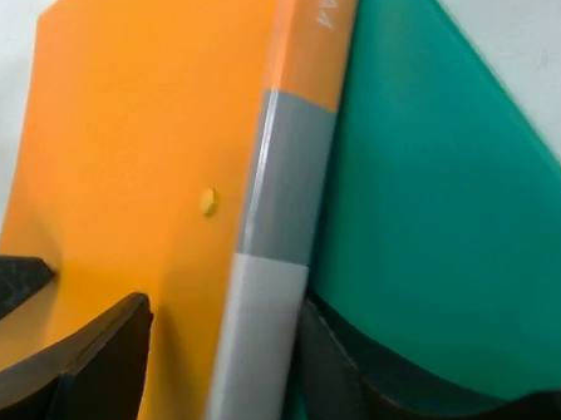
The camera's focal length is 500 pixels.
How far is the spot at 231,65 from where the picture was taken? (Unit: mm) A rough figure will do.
153 millimetres
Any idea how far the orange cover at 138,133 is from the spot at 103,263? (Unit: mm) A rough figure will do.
54 millimetres
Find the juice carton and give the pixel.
I can't see the juice carton here.
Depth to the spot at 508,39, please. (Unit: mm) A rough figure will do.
128 millimetres
